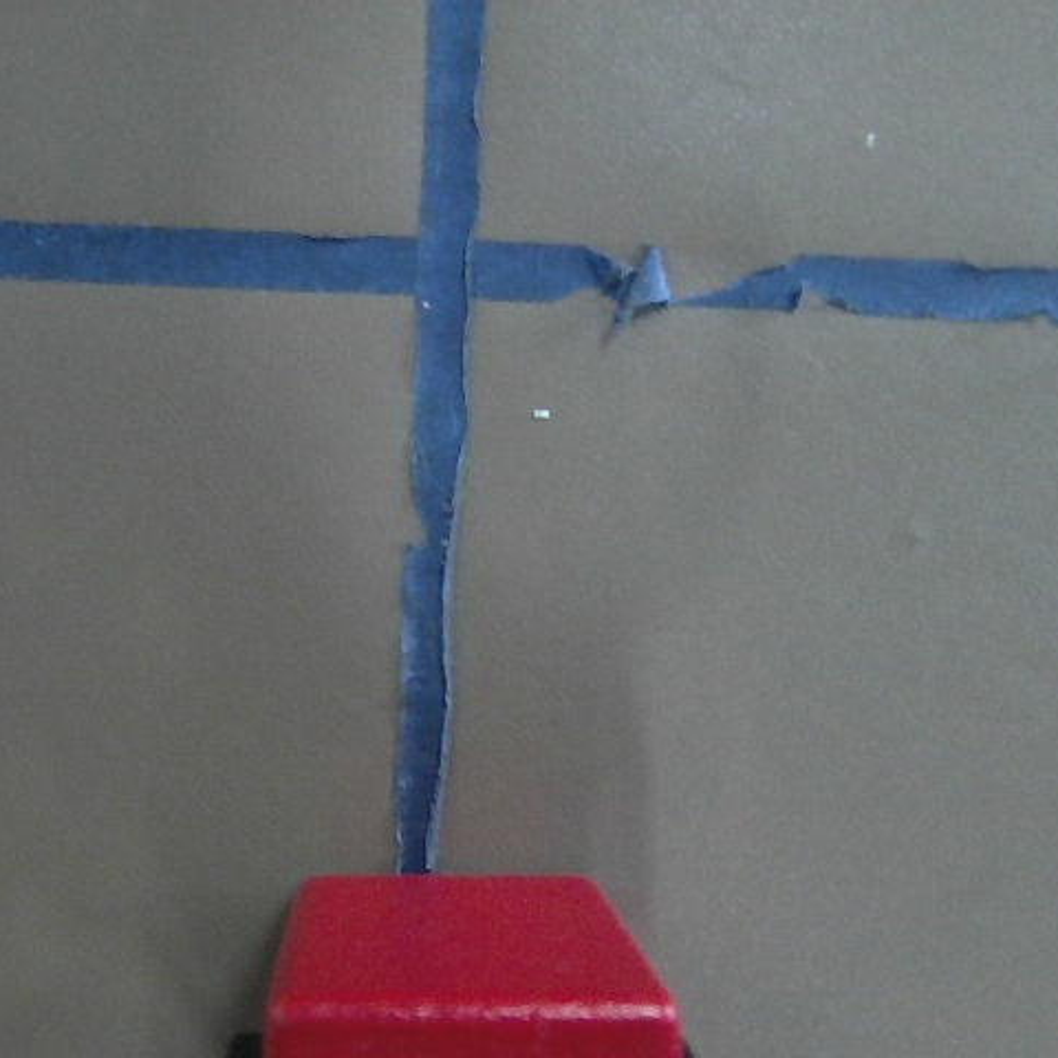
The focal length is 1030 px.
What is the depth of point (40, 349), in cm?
17.7
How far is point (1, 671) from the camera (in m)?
0.176
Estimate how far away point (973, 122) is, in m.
0.176
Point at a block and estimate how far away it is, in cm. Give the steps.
Pixel: (397, 964)
Edges: (276, 966), (651, 966)
Span in the image = 651 - 276 = 375 px
Real span ≈ 5.0 cm
Depth = focal length * real span / span in the image = 1030 * 5.0 / 375 = 13.7 cm
